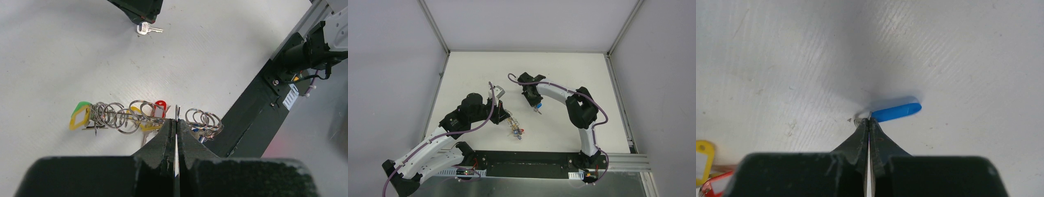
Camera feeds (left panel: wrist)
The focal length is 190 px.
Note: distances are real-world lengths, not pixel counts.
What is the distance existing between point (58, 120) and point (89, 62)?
10.5 cm

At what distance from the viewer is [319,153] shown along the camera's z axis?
48.0 centimetres

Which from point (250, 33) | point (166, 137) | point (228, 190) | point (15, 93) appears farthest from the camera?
point (250, 33)

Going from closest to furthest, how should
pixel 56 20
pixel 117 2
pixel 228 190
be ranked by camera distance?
pixel 228 190, pixel 117 2, pixel 56 20

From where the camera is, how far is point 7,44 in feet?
0.96

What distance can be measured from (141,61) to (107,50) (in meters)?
0.06

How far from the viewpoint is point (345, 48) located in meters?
0.32

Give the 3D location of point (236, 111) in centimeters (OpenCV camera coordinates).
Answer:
(13.6, 2.8, 41.0)

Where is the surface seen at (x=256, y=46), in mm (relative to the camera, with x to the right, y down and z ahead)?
(204, -127, 458)

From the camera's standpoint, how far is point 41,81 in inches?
11.71

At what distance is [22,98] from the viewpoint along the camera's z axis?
0.939 feet

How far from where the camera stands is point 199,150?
0.08 metres

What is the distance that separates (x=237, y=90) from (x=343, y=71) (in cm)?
42.5

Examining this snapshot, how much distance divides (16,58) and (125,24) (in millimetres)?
182

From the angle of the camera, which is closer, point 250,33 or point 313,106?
point 250,33

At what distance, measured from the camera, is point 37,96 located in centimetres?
29.3

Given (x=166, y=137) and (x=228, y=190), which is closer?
(x=228, y=190)

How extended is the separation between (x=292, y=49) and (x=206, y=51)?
0.21 metres

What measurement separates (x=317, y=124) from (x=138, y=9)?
0.53 metres

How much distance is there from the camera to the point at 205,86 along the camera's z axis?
15.46 inches

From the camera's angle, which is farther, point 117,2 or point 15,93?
point 15,93

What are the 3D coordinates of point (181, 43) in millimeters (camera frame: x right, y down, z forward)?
(15, -113, 390)

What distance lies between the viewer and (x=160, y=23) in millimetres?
383
